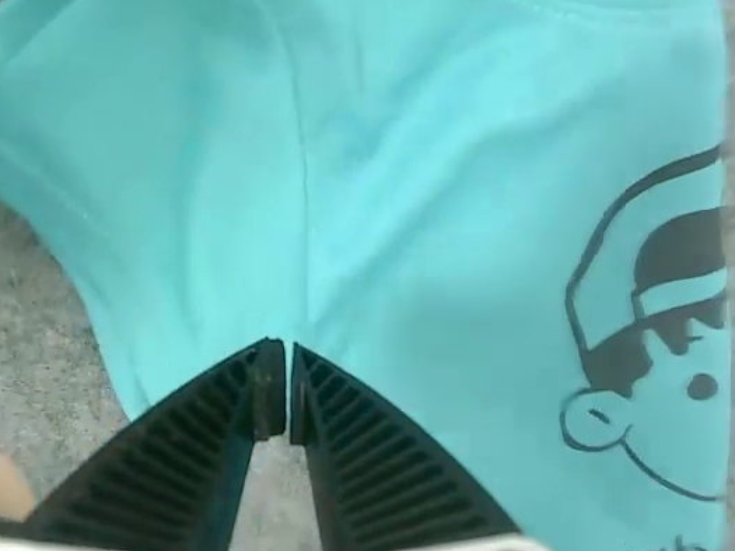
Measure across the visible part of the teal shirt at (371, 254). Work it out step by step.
True size ≈ 20.5 cm
Edges: (55, 254), (721, 254)
Apparent size = 721 - 55 = 666 px
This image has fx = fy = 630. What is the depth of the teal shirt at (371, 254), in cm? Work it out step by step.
Depth = focal length × true size / apparent size = 630 × 20.5 / 666 = 19.4 cm
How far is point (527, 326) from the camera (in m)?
0.199
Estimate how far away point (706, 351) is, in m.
0.207
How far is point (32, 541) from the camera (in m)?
0.076
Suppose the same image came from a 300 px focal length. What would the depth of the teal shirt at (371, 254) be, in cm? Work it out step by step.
Depth = focal length × true size / apparent size = 300 × 20.5 / 666 = 9.2 cm
